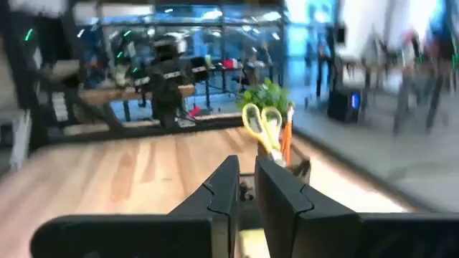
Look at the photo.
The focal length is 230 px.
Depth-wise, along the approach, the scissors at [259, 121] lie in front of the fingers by 0.280 metres.
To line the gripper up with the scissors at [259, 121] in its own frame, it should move 0.041 metres right and 0.072 metres down.
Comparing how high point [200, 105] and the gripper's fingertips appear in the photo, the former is higher.
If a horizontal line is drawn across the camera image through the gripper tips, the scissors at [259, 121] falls above it.
